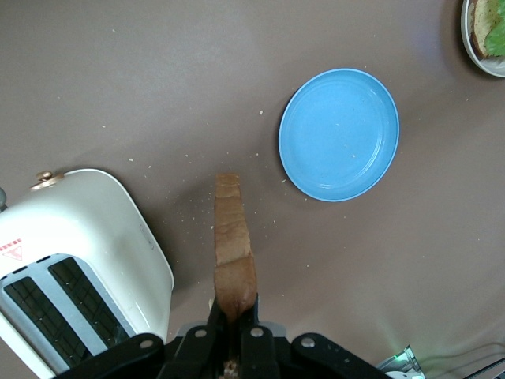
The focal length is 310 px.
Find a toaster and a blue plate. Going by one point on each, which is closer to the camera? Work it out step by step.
Toaster: pixel (57, 276), depth ≈ 29.4 cm
Blue plate: pixel (339, 133), depth ≈ 47.8 cm
Comparison: 29.4 < 47.8
Closer to the camera: toaster
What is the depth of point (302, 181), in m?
0.477
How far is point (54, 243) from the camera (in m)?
0.275
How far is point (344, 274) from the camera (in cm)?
55.8
